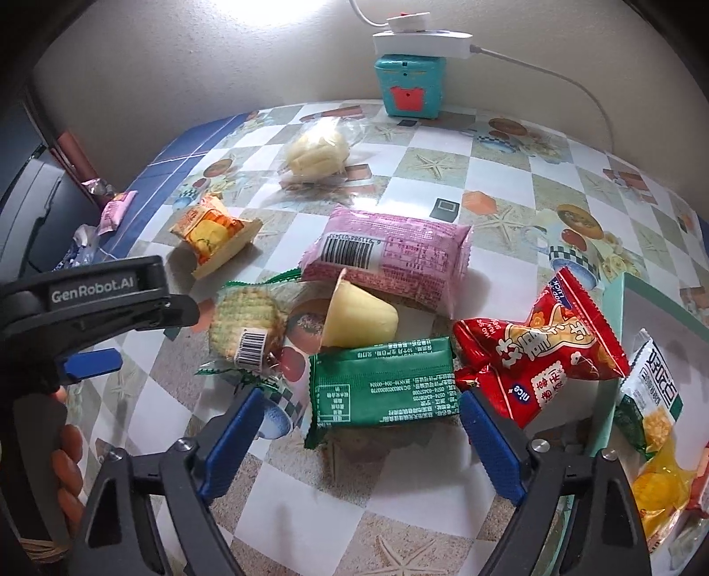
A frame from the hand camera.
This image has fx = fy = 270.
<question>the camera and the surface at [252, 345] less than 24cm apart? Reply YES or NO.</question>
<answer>YES</answer>
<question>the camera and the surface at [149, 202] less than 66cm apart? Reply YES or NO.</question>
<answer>YES</answer>
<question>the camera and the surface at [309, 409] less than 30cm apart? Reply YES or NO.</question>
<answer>YES</answer>
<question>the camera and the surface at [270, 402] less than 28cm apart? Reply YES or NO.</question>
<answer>YES</answer>
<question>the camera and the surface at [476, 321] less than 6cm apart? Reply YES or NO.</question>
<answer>NO</answer>
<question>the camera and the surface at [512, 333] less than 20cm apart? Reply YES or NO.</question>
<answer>YES</answer>
